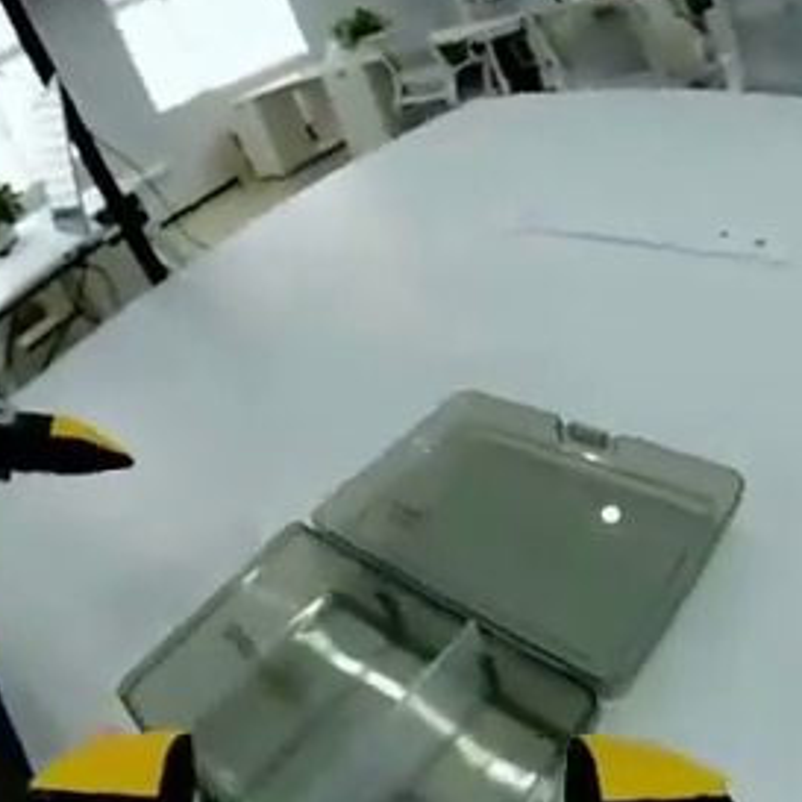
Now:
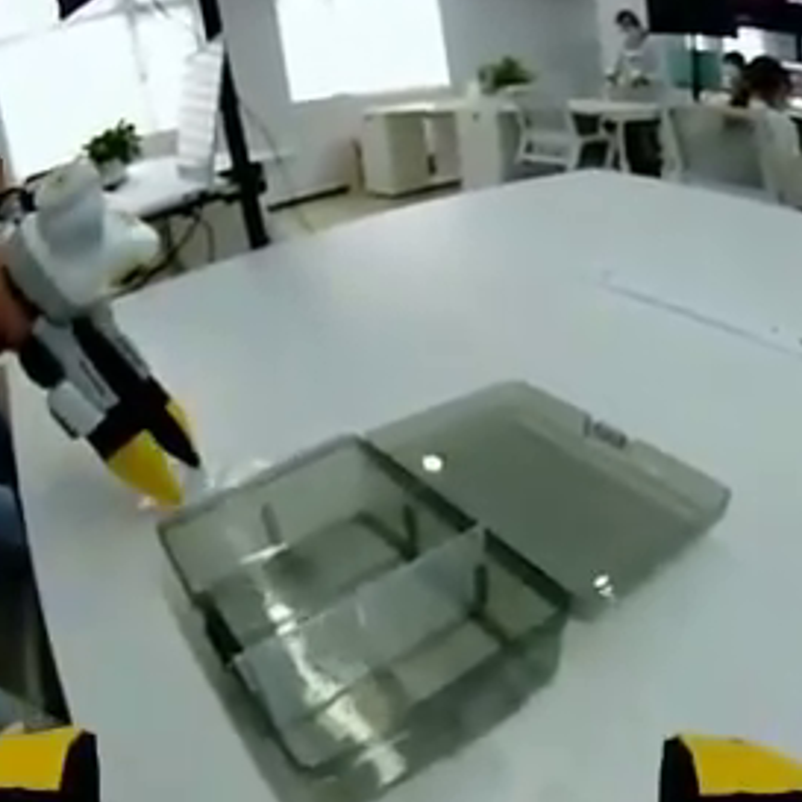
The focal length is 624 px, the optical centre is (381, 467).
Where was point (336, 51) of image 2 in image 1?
[189, 51]
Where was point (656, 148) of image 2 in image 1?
[529, 56]
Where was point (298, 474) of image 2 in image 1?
[251, 585]
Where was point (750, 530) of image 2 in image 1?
[772, 504]
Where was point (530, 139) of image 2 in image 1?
[403, 82]
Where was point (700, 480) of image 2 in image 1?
[703, 468]
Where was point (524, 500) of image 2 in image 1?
[513, 548]
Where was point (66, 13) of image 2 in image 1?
out of view
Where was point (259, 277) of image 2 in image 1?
[166, 317]
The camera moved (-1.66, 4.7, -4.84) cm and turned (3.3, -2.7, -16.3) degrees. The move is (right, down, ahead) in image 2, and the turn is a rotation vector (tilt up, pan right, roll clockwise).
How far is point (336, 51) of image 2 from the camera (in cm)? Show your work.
In image 1: (189, 51)
Lens distortion: too large to triangulate
Depth ≈ 444.2 cm
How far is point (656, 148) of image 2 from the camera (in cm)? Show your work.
In image 1: (529, 56)
Lens distortion: too large to triangulate
Depth ≈ 334.6 cm
